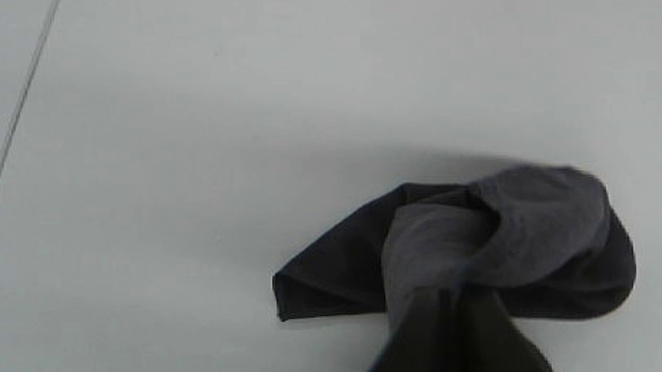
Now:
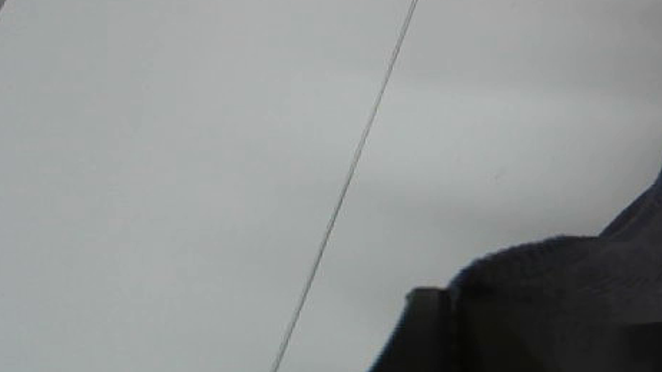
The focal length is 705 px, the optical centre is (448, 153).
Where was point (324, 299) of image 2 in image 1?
[18, 203]
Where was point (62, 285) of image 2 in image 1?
out of view
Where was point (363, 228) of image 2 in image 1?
[64, 118]
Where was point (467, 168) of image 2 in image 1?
[190, 44]
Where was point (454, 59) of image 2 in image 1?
out of view
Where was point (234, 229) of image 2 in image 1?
out of view
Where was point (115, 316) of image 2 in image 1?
out of view
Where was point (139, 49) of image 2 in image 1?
out of view
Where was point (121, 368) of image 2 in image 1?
out of view
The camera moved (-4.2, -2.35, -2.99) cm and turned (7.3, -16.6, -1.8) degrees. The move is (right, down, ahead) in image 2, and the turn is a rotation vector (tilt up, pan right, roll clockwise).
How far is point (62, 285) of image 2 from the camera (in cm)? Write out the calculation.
Same point in image 1: out of view, so can't triangulate
Depth: about 66.2 cm
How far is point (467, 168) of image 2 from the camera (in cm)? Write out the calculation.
Same point in image 1: (190, 44)
Lens distortion: small
With the camera's turn undone = (190, 44) rotated by (-7.3, 16.6, 1.8) degrees = (409, 135)
Shift in x = 409 - 467 = -58 px
Pixels from centre = 409 - 448 = -39 px
Depth = (focal length * move right - pixels from centre * move ahead) / shift = (705 * (-4.2) - (-39) * (-2.99)) / (-58) = (-2961 - 116.61) / (-58) = -3077.61 / (-58) = 53.1 cm
